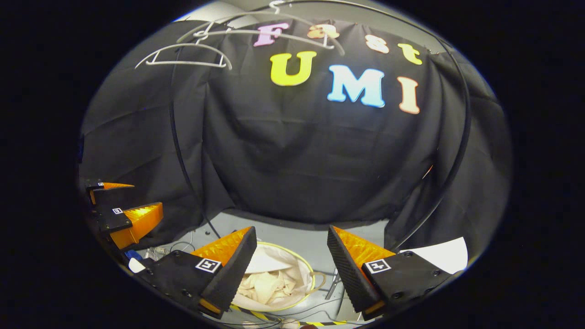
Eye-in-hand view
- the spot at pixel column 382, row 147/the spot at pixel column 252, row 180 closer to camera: spot at pixel column 382, row 147
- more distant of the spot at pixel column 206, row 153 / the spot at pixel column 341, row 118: spot at pixel column 206, row 153
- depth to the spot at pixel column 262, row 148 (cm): 81.1
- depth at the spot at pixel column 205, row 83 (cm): 74.3
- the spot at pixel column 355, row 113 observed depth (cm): 69.9
